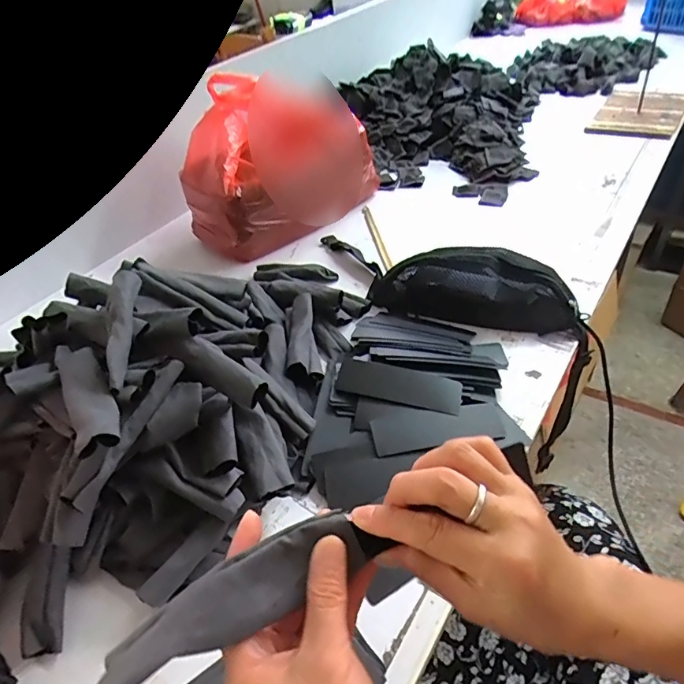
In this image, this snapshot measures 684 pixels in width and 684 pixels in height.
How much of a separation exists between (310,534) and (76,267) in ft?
3.155

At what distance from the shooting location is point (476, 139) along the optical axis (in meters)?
1.037

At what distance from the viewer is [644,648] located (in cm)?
25.8

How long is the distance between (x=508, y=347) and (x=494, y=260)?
0.404 ft

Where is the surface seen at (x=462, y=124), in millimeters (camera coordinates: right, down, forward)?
(273, -491, 1083)

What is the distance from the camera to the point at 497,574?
0.770 ft

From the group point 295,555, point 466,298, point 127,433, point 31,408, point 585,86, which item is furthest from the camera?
point 585,86

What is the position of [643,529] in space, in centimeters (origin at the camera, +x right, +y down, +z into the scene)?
(74.7, 46.6, 119.0)

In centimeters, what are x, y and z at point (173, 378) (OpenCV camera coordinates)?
(-16.0, 3.5, 45.6)

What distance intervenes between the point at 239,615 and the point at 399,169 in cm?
102.9

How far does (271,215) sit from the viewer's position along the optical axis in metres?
0.839

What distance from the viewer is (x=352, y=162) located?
3.179 ft

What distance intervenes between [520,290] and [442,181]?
444mm

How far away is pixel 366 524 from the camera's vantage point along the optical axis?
10.55 inches

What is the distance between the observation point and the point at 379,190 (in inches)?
40.83

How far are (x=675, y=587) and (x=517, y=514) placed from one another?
13.1 centimetres

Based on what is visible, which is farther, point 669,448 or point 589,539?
point 669,448

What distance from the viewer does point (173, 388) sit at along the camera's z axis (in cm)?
45.7

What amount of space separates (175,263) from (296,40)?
3.041 ft

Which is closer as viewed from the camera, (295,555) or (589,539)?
(295,555)

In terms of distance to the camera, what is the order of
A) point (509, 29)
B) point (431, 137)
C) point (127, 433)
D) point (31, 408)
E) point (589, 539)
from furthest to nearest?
point (509, 29) > point (431, 137) > point (589, 539) > point (31, 408) > point (127, 433)

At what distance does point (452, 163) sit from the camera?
1065 millimetres

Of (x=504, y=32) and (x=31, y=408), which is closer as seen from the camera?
(x=31, y=408)
